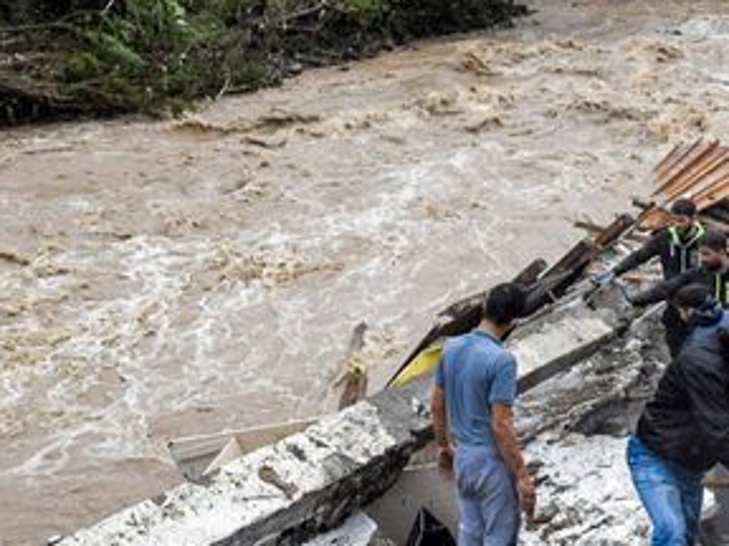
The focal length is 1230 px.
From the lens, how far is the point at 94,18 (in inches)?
762

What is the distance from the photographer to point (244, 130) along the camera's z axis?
17.2m

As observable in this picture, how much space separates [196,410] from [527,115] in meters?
8.87

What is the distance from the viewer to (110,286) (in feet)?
40.1

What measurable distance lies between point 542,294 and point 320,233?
476 cm

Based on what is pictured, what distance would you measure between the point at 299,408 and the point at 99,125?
28.9ft

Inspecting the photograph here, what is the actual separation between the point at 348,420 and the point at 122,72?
13412 mm

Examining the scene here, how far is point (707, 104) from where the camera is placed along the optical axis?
56.2ft

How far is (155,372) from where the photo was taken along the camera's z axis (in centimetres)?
1069

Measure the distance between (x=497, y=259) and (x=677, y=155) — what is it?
9.65 ft

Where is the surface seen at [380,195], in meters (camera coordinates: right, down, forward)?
(0.20, -0.91, 14.52)

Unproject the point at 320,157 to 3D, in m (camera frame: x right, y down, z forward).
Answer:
(-0.56, -1.48, 15.91)

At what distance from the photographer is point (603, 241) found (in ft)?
33.3

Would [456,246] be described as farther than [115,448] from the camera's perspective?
Yes

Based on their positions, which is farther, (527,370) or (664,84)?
(664,84)

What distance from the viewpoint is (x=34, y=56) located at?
18433 millimetres

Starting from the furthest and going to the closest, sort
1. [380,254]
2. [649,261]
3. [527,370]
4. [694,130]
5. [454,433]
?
[694,130]
[380,254]
[649,261]
[527,370]
[454,433]

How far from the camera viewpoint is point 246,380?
34.6 ft

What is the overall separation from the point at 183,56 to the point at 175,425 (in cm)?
1034

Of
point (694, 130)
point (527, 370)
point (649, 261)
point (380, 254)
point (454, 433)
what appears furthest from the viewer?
point (694, 130)

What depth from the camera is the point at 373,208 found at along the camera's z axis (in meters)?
14.1

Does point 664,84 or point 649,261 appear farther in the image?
point 664,84

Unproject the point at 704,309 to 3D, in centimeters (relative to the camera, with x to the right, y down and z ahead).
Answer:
(181, 20, 646)
